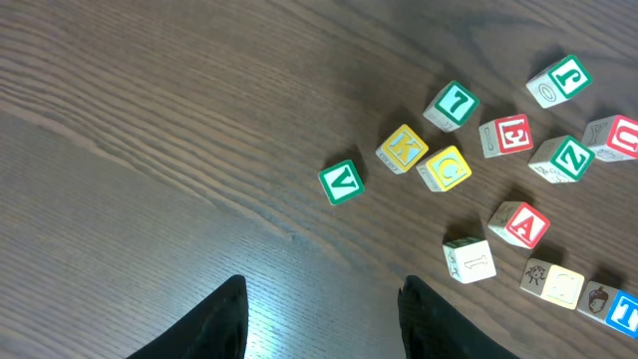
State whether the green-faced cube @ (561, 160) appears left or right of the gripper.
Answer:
Right.
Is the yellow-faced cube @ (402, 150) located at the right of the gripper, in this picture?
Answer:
Yes.
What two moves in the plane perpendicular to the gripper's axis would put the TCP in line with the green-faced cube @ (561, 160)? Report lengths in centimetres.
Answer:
20.4 centimetres right, then 3.2 centimetres down.
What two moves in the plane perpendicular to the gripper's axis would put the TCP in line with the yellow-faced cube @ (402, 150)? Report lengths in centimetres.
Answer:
6.8 centimetres right, then 2.5 centimetres down.
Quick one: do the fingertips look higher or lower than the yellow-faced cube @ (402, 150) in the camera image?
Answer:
Lower.
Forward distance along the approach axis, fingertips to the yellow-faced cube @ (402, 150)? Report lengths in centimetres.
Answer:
18.4 centimetres.
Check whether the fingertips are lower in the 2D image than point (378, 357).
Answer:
No.
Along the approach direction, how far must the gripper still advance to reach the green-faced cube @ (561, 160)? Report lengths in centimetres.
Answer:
18.1 centimetres.
